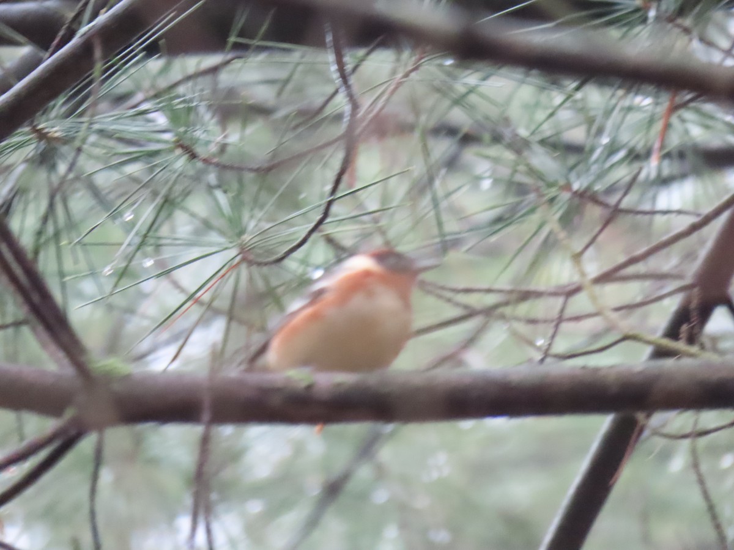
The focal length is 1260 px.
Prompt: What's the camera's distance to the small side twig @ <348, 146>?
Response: 0.609m

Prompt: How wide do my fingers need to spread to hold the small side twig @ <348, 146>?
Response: 0.004m

